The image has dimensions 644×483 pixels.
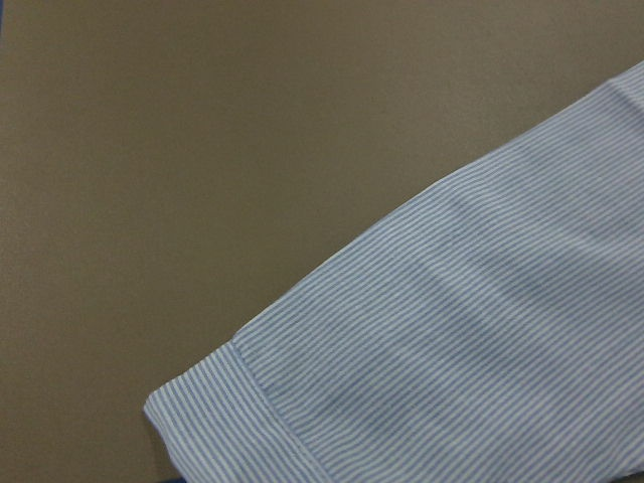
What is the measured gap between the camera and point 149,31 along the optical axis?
26.5cm

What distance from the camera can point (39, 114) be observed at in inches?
9.50

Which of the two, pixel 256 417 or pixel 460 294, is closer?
pixel 256 417

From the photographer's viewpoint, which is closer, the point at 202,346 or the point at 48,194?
the point at 202,346

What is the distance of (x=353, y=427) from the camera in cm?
18.2

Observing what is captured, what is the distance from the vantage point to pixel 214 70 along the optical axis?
0.837 ft

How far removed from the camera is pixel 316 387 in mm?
188

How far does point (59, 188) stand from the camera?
22.4cm

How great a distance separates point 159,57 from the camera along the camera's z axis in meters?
0.26

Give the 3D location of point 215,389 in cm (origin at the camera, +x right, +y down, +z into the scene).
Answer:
(-4.2, 5.7, 18.5)

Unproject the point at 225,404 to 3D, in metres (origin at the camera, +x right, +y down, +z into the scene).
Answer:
(-0.037, 0.062, 0.182)

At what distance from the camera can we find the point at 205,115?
0.24m

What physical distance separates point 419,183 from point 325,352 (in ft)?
0.31

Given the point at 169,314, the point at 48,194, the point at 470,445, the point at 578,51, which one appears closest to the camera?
the point at 470,445

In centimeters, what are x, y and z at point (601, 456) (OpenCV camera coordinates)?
(10.7, 8.2, 17.9)

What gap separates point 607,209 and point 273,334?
17.0 centimetres

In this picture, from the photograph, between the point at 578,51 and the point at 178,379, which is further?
the point at 578,51

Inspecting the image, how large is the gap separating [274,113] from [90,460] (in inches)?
6.97

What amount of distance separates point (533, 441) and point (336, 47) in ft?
0.71

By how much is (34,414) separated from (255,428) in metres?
0.09

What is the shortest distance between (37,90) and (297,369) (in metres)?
0.20

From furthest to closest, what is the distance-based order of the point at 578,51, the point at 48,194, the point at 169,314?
the point at 578,51 > the point at 48,194 > the point at 169,314

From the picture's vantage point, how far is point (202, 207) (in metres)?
0.22
